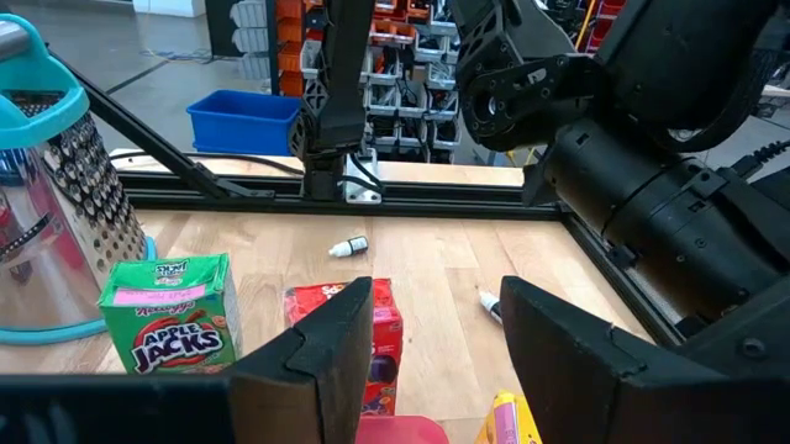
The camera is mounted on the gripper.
Looking at this image, is the green cereal box at [167, 313] placed to the right or the left of the red box at [386, 333]? left
In this image, which way should the gripper move vertically to get closer to the red box at [386, 333]? Answer up or down. down
